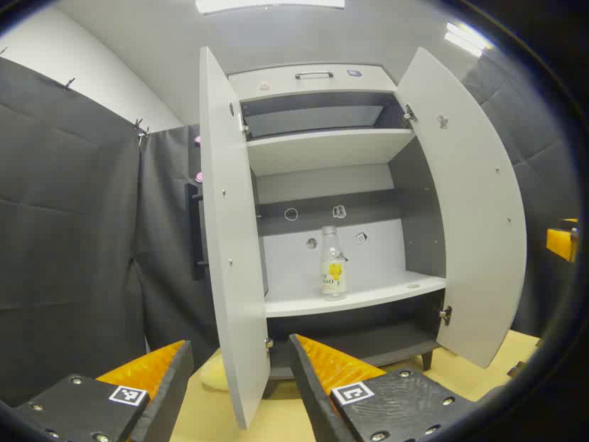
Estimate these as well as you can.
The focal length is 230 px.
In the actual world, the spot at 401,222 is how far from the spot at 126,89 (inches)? ~97.8 in
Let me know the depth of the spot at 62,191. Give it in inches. ~20.6 in
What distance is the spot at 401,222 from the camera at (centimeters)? ~80.9 cm
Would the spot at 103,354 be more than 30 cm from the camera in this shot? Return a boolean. True
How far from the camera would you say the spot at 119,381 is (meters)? ~0.061 m
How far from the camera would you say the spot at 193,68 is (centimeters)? ~184.8 cm
